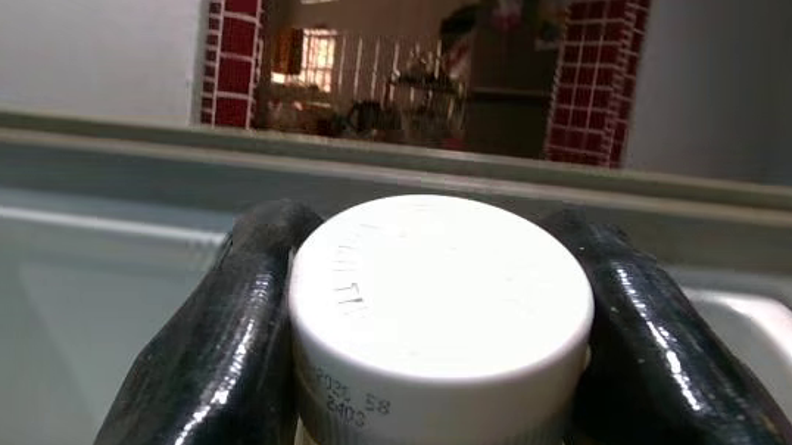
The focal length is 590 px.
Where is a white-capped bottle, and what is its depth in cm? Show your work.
Location: (440, 311)
Opposite edges: (297, 372), (575, 383)
Size in pixels = sqrt((575 - 297)**2 + (383 - 372)**2) = 278 px
Physical size ~ 3.1 cm
Depth = focal length * physical size / size in pixels = 590 * 3.1 / 278 = 6.6 cm
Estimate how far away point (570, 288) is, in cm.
6.7
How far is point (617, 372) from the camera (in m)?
0.066
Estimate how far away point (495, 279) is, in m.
0.068
